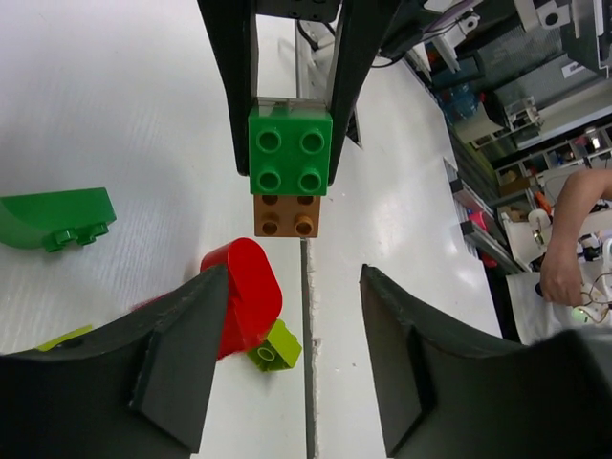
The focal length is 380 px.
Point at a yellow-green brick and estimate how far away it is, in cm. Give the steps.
Location: (274, 351)
Endpoints: (260, 370), (294, 335)
Span in the image = sqrt((294 - 260)^2 + (370 - 335)^2) = 49 px
Physical span: about 3.7 cm
Distance = focal length * physical span / span in the image = 380 * 3.7 / 49 = 28.7 cm
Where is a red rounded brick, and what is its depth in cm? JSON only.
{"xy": [247, 288], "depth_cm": 25.5}
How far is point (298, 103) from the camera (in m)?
0.162
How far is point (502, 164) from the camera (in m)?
5.386
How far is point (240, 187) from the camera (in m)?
0.329
